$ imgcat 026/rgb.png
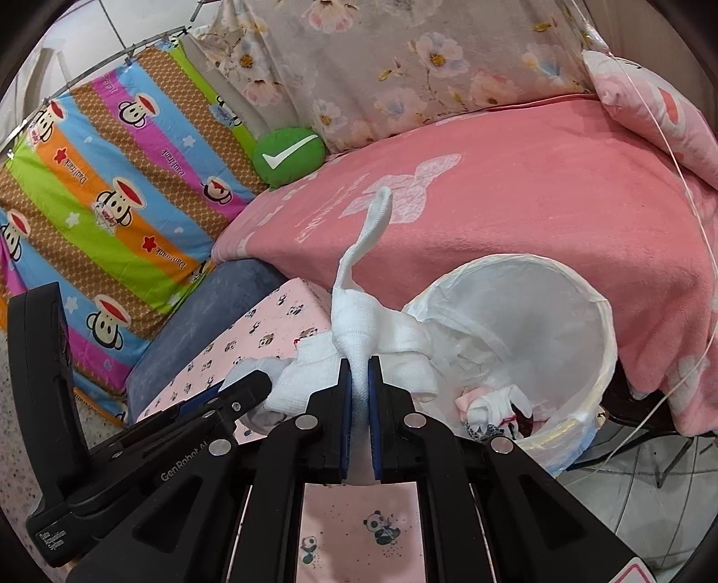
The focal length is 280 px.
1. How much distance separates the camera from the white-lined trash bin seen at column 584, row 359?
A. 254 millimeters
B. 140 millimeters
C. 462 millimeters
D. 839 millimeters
A
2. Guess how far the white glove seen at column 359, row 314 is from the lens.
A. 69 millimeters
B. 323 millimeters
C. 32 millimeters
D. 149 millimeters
D
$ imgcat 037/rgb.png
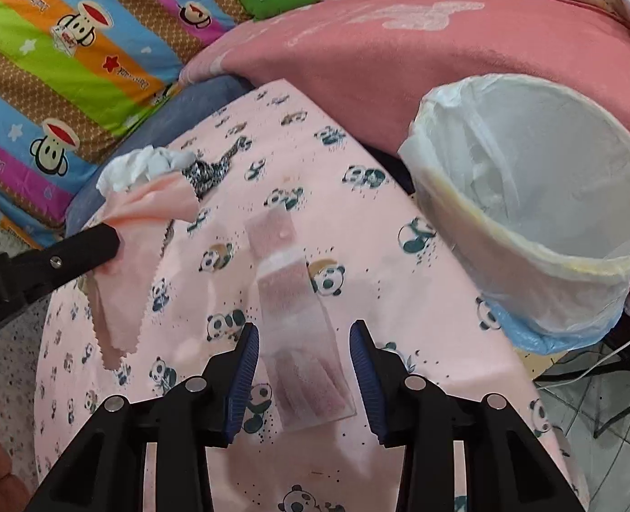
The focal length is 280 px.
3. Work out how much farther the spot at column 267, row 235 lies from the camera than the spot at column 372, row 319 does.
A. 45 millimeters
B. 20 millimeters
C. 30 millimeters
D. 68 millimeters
D
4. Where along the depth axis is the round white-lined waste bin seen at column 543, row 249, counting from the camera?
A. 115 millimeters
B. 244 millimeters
A
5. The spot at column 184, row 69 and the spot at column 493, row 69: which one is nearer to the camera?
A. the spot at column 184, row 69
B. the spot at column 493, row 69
B
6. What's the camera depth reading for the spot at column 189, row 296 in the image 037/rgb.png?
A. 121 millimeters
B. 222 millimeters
B
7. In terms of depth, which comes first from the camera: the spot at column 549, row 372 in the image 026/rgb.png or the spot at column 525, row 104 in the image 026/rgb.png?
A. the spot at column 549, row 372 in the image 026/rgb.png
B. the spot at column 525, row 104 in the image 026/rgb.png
A
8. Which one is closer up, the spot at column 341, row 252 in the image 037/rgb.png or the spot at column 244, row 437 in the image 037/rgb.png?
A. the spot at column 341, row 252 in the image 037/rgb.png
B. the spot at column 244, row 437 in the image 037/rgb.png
B
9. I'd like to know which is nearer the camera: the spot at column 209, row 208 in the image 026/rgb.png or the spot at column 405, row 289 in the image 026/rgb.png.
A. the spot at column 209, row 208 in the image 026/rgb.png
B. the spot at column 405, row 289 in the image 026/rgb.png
B
